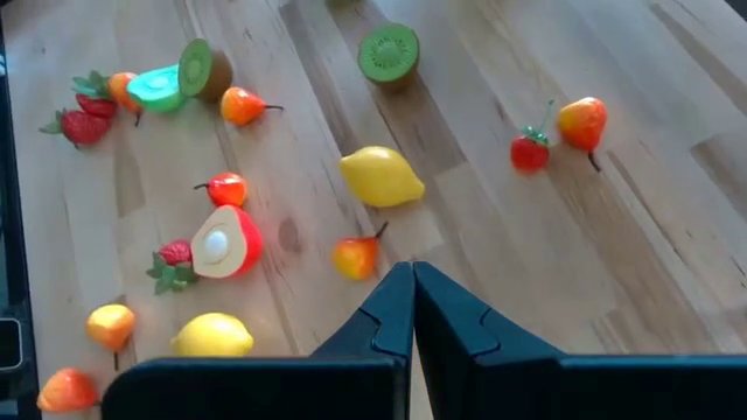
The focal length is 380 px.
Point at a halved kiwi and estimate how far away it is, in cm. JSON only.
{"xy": [206, 71], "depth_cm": 32.3}
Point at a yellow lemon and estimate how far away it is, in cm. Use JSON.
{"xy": [385, 184], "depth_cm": 26.4}
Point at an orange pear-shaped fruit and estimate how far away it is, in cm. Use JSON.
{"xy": [356, 250], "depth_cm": 26.5}
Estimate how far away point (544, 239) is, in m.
0.265
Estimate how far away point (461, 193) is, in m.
0.285
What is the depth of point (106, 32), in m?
0.412
